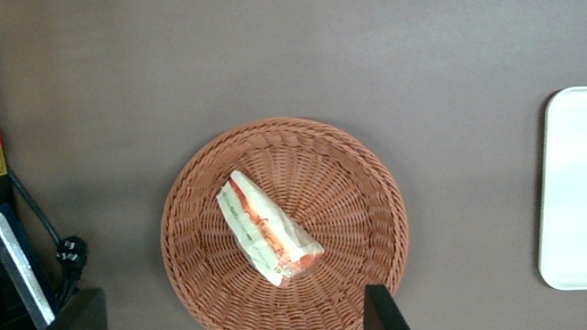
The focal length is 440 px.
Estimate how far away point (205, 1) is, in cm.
54.1
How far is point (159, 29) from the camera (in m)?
0.546
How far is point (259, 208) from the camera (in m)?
0.496
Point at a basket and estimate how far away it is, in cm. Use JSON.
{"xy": [323, 178], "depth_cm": 55.3}
